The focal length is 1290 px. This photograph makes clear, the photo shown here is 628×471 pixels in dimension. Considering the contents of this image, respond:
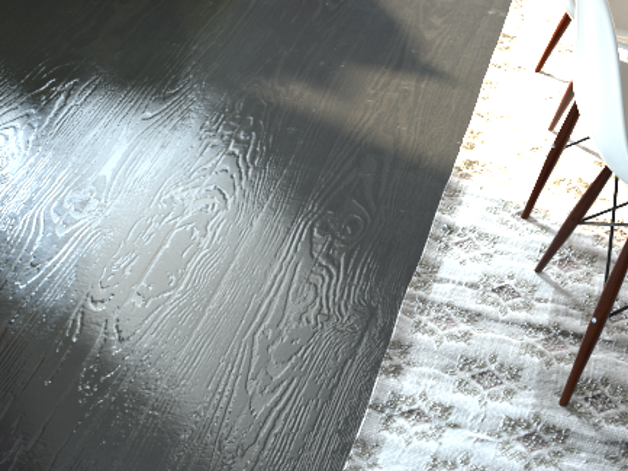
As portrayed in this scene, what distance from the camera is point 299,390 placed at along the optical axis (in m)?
2.23

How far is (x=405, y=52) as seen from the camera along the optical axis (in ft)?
10.8

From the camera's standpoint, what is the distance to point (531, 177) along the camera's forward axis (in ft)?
9.27

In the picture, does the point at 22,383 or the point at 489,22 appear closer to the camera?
the point at 22,383

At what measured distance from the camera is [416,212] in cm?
270

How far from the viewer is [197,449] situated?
210cm

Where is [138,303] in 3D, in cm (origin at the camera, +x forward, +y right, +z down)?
(241, -33, 13)

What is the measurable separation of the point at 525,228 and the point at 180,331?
771 millimetres

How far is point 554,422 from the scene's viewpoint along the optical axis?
2.18 m

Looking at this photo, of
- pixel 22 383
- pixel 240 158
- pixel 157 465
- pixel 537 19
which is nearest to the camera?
pixel 157 465

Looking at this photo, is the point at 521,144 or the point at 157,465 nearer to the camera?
the point at 157,465

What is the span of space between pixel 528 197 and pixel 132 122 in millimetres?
917

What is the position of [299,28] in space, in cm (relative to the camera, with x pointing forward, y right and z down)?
(339, -4, -55)

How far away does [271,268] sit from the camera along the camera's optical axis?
8.26ft

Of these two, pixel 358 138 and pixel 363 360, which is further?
pixel 358 138

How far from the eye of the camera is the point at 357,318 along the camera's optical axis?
94.6 inches

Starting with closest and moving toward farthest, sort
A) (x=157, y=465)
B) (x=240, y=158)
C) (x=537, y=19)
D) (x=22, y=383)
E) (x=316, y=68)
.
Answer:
(x=157, y=465)
(x=22, y=383)
(x=240, y=158)
(x=316, y=68)
(x=537, y=19)

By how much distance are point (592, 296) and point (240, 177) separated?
0.80m

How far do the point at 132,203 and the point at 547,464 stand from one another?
3.47 feet

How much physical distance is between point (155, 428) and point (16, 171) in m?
0.87

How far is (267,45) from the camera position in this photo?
10.8 feet

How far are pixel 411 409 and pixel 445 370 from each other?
129 mm

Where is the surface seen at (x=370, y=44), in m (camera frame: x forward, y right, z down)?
(3.33, 0.15, -0.49)
